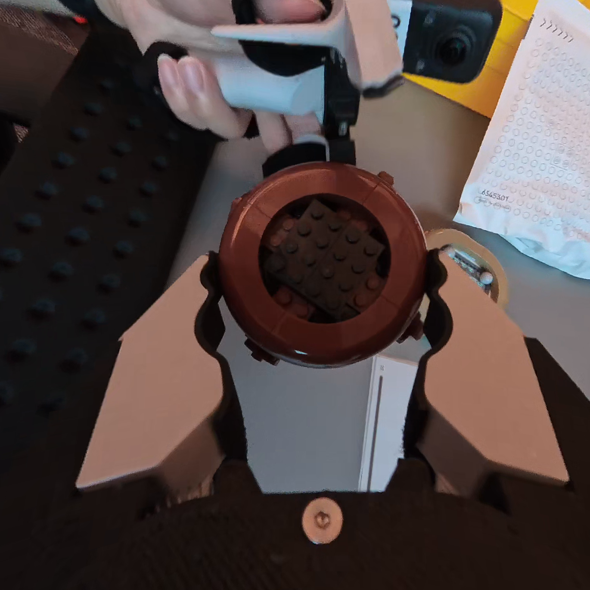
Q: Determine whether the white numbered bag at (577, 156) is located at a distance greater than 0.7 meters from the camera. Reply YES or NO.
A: NO
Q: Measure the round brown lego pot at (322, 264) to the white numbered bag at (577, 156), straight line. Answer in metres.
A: 0.304
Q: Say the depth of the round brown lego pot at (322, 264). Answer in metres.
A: 0.125
